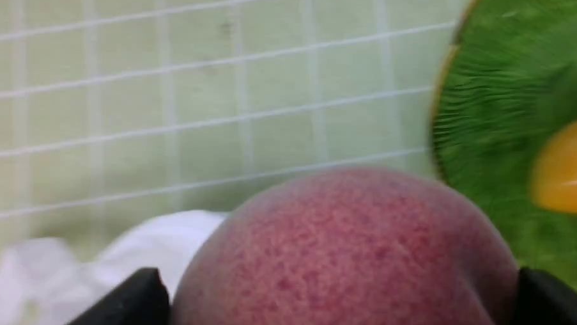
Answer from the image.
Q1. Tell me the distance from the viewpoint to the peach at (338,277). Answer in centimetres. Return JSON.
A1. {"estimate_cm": 9.2}

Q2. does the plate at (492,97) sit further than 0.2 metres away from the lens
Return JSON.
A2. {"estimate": true}

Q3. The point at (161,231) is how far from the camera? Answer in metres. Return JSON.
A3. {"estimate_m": 0.322}

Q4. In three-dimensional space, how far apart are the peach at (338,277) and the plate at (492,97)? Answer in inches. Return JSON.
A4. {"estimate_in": 11.4}

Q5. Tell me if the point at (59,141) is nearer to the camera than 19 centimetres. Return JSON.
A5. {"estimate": false}

